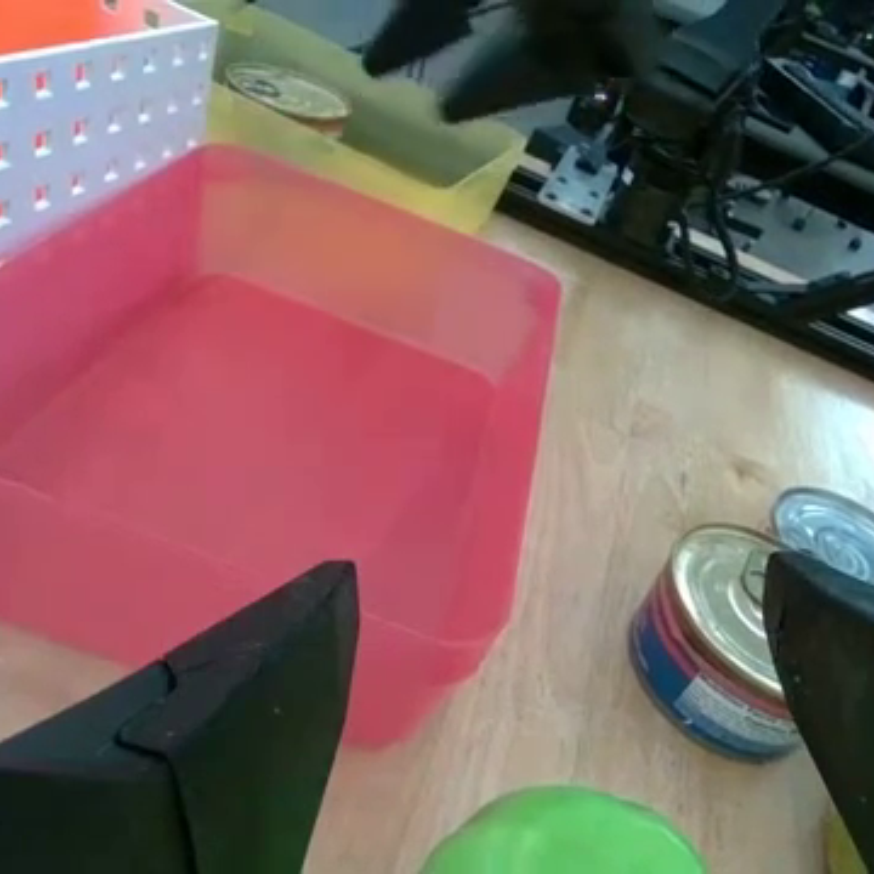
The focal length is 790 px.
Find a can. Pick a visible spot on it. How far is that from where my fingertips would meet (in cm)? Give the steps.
Where the fingertips would meet: pixel (557, 584), depth: about 11.0 cm
Can: pixel (702, 659), depth: about 26.9 cm
Ahead = object depth - fingertip depth = 26.9 - 11.0 = 15.9 cm
Right of the fingertips: about 6.5 cm
Down from the fingertips: about 5.4 cm
Distance = sqrt(ahead^2 + right^2 + down^2) = sqrt(15.9^2 + 6.5^2 + 5.4^2) = 18.0 cm
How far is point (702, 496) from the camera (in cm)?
41.4
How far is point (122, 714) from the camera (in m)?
0.064
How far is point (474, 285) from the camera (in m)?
0.400
